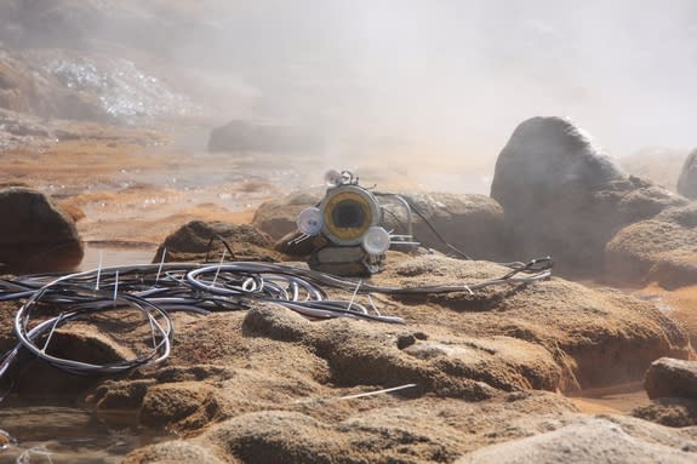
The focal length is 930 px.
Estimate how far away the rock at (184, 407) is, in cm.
359.8
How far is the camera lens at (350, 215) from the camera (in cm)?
599.6
